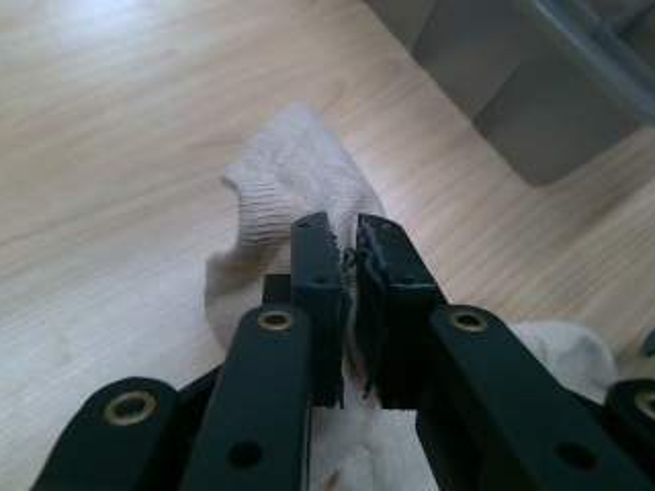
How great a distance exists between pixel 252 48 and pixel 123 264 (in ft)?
0.48

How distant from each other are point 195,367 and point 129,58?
166mm

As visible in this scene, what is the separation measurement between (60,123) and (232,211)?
0.303 ft

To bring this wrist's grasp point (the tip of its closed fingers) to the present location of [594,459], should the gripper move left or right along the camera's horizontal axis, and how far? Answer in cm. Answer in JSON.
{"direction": "right", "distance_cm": 2.7}

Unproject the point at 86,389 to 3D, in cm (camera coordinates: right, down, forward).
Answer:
(-9.2, 5.5, 16.2)

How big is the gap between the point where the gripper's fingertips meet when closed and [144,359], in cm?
10.4

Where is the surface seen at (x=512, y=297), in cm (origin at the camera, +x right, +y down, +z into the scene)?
(9.3, 2.6, 23.0)

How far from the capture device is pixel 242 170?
0.12 metres

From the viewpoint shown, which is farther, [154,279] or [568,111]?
[568,111]

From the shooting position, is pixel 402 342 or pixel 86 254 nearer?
pixel 402 342

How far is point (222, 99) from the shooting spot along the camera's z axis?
233 millimetres

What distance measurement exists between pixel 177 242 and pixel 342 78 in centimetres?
14.1

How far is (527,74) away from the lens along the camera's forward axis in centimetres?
22.7

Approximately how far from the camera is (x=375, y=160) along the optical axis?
24.4 cm

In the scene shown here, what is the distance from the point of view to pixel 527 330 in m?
0.21

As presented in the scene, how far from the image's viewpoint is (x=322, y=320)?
81 millimetres

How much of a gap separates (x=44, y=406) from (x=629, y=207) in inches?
12.73

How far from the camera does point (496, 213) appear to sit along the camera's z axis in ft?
0.82

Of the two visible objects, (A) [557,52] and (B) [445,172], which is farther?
(B) [445,172]

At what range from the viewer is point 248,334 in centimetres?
7.1

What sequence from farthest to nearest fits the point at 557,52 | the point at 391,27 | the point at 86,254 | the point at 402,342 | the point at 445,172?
1. the point at 391,27
2. the point at 445,172
3. the point at 557,52
4. the point at 86,254
5. the point at 402,342

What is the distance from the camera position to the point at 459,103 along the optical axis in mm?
272

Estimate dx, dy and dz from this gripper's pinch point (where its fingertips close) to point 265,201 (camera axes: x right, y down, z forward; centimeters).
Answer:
(-1.9, -1.8, 0.4)

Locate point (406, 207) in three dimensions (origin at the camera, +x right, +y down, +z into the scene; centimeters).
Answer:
(4.1, -2.0, 23.6)

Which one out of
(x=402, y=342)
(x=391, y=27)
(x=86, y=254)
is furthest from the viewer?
(x=391, y=27)

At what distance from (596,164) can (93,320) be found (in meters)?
0.30

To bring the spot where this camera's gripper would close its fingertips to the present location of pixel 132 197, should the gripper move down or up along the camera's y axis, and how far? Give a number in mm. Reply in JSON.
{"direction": "up", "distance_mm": 29}
